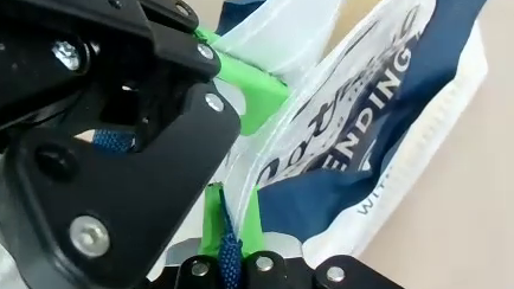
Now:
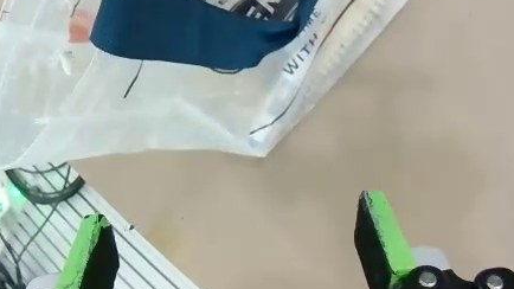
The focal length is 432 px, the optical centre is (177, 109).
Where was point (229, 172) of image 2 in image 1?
hidden
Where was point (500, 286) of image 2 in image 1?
on the gripper
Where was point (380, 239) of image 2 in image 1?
on the gripper
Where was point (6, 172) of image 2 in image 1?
out of view
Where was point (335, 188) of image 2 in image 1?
out of view
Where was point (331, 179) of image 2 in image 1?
out of view
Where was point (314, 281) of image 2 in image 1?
out of view
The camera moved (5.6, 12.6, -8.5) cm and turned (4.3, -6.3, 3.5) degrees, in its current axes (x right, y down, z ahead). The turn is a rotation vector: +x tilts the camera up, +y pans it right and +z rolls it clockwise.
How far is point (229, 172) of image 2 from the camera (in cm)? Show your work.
Match in image 1: hidden, so can't triangulate
Depth ~ 44.0 cm
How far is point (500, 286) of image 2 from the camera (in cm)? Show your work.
Match in image 1: it moves with the camera, so can't triangulate
Depth ~ 6.9 cm
